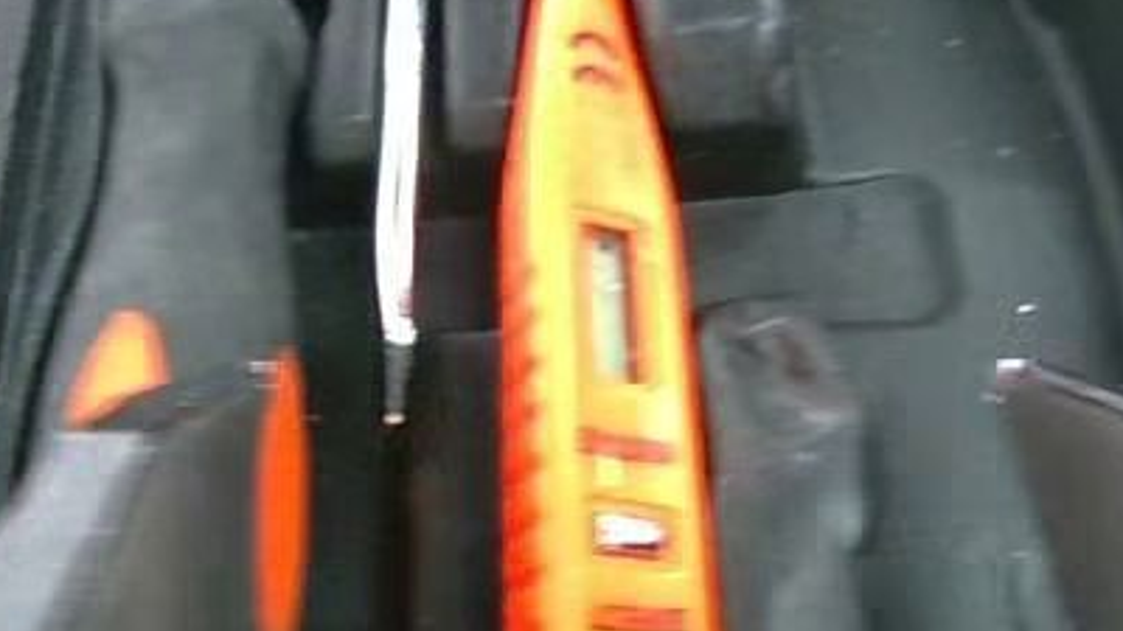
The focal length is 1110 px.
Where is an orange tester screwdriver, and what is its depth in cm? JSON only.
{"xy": [613, 593], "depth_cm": 9.5}
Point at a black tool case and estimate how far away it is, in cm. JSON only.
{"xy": [1068, 290], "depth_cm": 12.6}
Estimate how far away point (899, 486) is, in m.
0.117
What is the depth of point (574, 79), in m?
0.119
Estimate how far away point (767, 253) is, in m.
0.130
